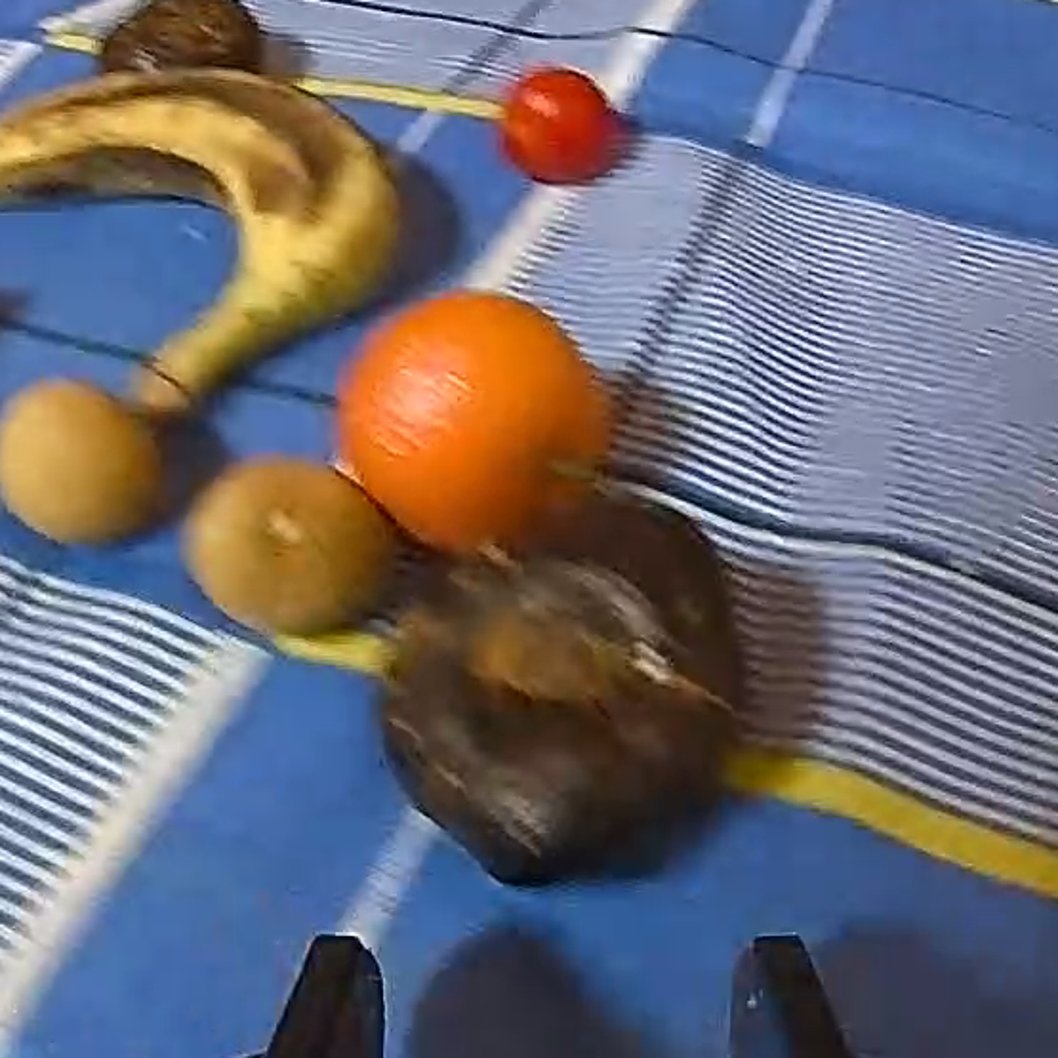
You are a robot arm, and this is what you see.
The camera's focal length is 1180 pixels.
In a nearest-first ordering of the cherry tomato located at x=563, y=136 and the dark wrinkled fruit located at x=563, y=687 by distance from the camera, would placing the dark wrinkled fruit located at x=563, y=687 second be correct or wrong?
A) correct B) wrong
B
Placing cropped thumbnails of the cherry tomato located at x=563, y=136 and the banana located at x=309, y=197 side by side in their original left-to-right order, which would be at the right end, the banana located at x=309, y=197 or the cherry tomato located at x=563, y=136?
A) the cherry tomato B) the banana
A
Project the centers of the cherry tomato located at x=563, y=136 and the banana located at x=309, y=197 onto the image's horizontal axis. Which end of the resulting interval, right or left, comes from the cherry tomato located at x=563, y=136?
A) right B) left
A
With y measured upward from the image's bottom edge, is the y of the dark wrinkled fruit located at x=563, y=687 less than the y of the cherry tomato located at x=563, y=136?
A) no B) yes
B
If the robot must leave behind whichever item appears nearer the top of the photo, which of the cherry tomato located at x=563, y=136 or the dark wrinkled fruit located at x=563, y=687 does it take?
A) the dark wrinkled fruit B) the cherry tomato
A
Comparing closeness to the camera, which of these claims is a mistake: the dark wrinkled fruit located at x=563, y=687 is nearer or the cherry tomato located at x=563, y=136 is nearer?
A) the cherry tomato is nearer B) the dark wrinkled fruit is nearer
A
